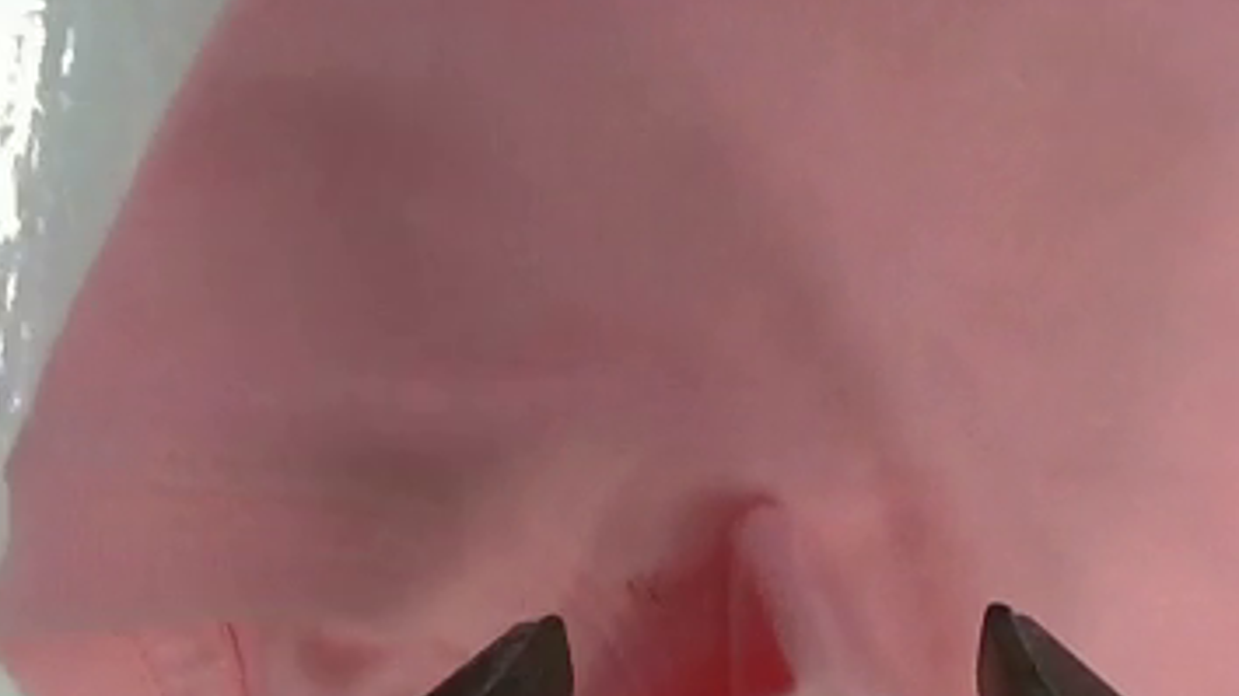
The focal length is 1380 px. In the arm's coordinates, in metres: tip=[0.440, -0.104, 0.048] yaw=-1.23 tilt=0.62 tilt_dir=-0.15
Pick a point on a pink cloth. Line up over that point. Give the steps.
Pink cloth: at (1195, 145)
Where the gripper would land: (695, 543)
Gap right in the picture ≈ 0.068 m
Gap up in the picture ≈ 0.048 m
Picture right, in the arm's axes = (cos(yaw), sin(yaw)) = (cos(-1.23), sin(-1.23)) = (0.334, -0.942)
Picture up, in the arm's axes = (-sin(yaw), cos(yaw)) = (0.942, 0.334)
Move = gap right × picture right + gap up × picture up = 0.068 × (0.334, -0.942) + 0.048 × (0.942, 0.334) = (0.068, -0.048) m
Goal = tip + move = (0.440, -0.104) + (0.068, -0.048) = (0.508, -0.152) m
Distance to move = √(0.068² + (-0.048)²) = 0.083 m
Lined up to begin with (within 0.02 m)? 0.083 ≥ 0.02, so no
